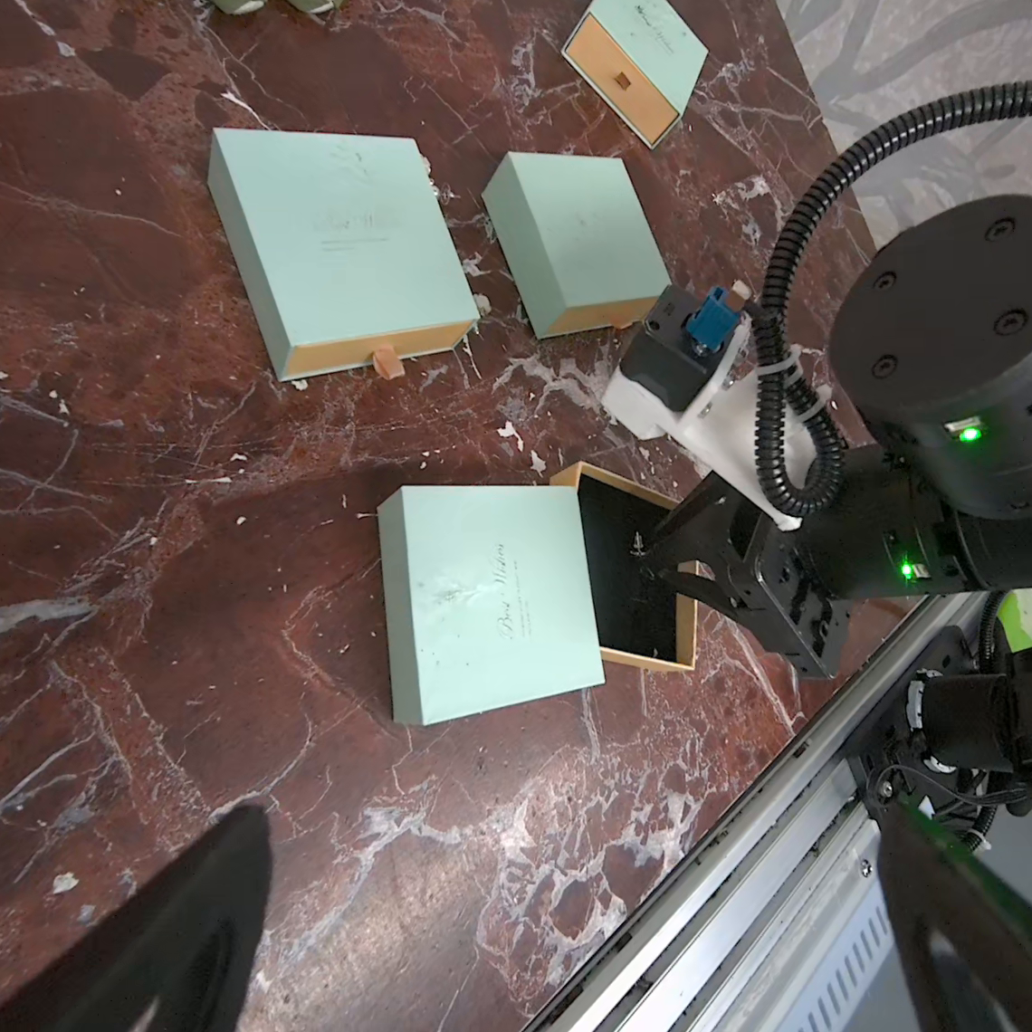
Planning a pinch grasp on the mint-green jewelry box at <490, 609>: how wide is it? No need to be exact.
Just about 10 cm.
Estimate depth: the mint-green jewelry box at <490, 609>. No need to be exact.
The camera is 27 cm from the mint-green jewelry box at <490, 609>.
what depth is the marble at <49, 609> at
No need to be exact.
I'd say 21 cm.
